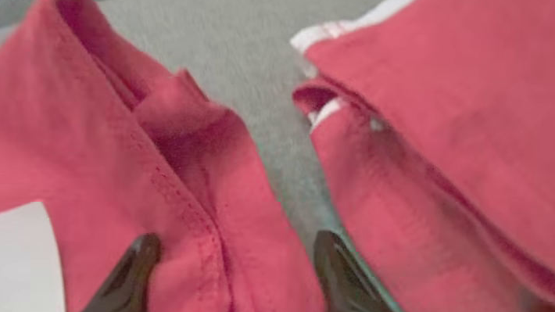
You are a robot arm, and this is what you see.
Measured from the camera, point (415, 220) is 96 mm away.
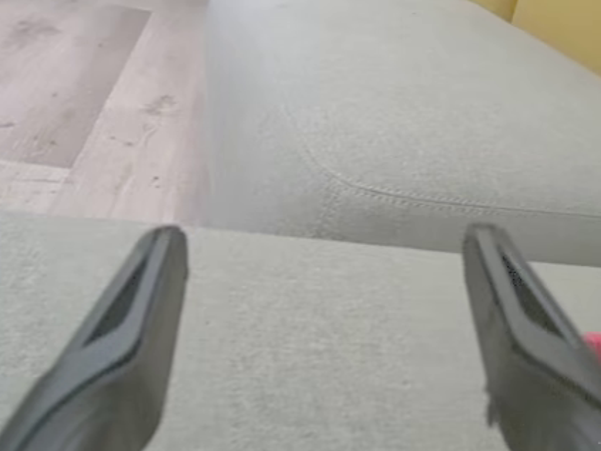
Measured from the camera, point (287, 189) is 590 mm away.
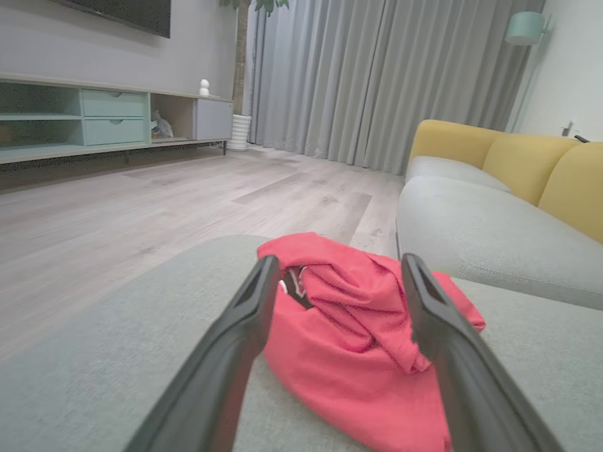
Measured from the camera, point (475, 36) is 2962 mm away.
